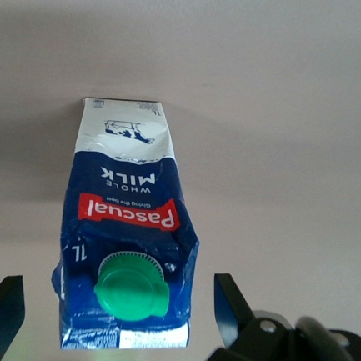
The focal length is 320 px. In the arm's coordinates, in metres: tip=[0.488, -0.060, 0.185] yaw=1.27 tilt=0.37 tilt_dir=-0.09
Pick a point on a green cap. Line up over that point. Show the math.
Green cap: at (130, 288)
Going straight down, the gripper lands at: (119, 279)
Error right in the image ~ 0.005 m
Error up in the image ~ 0.014 m, ignoring height (the point only appears below the landing spot because of the viewpoint)
Image right, in the arm's axes = (cos(yaw), sin(yaw)) = (cos(1.27), sin(1.27)) = (0.296, 0.955)
Image up, in the arm's axes = (-sin(yaw), cos(yaw)) = (-0.955, 0.296)
Move = error right * image right + error up * image up = 0.005 * (0.296, 0.955) + 0.014 * (-0.955, 0.296) = (-0.012, 0.009) m
Goal = tip + move = (0.488, -0.060) + (-0.012, 0.009) = (0.476, -0.051) m
Length of the move = sqrt((-0.012)**2 + 0.009**2) = 0.015 m
Lined up to begin with (within 0.02 m)? 0.015 < 0.02, so yes
